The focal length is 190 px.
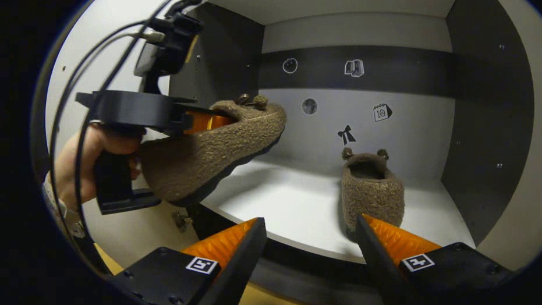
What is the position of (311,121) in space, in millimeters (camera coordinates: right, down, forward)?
(95, -84, 432)

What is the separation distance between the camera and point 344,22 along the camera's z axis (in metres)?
0.32

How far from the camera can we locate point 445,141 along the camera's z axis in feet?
0.85

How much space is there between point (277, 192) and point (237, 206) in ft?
0.26

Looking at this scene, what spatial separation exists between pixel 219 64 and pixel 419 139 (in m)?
0.48

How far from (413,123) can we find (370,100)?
108 millimetres

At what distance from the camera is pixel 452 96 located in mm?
224

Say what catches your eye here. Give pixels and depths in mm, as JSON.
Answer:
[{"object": "matching shelved slipper", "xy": [372, 191], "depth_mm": 151}]

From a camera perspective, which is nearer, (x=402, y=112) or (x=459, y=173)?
(x=459, y=173)

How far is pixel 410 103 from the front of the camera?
288mm

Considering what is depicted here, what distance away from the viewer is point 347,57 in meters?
0.34

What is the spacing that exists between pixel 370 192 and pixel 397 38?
38.1 centimetres

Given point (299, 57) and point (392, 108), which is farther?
point (299, 57)

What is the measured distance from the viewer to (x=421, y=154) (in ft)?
0.98

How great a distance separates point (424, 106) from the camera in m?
0.27

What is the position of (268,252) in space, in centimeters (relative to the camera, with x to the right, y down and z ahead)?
(-1.8, 26.4, 37.8)

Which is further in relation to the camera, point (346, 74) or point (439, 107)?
point (346, 74)

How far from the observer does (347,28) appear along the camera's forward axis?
0.32 m
